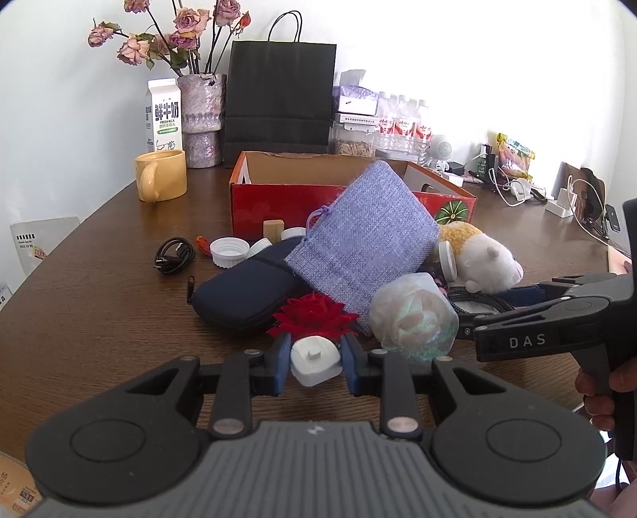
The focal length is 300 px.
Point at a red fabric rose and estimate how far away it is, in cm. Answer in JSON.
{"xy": [315, 316], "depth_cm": 18.7}
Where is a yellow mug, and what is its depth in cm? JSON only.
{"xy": [161, 181], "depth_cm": 43.6}
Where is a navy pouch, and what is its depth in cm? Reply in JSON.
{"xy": [246, 294], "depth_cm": 21.5}
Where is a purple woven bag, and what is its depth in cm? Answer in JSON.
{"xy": [361, 242], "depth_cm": 23.9}
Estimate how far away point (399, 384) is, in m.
0.078
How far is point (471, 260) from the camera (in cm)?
25.7
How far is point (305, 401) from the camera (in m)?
0.173
